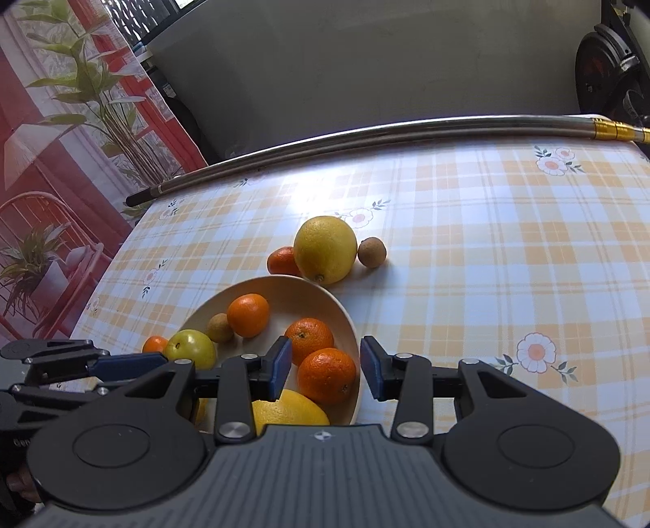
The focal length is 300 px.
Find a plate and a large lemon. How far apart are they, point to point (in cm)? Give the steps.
Plate: pixel (292, 297), depth ≈ 25.9 cm
Large lemon: pixel (326, 243), depth ≈ 24.1 cm
Difference across the image ≈ 5.4 cm
Depth difference = 25.9 - 24.1 = 1.8 cm
Distance = √(difference across the image² + depth difference²) = √(5.4² + 1.8²) = 5.7 cm
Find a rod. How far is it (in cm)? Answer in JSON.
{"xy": [484, 125], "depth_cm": 31.8}
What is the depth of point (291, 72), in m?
1.208
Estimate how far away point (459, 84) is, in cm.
104.6
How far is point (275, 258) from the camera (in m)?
0.283
